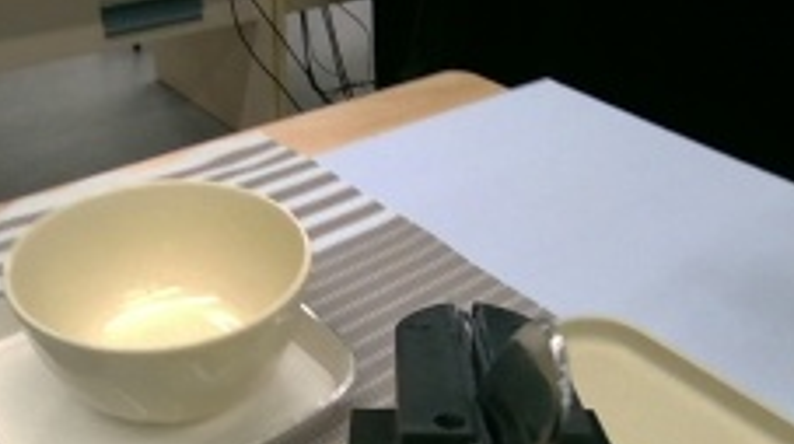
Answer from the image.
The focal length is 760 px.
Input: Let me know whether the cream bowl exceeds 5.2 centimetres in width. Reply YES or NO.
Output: YES
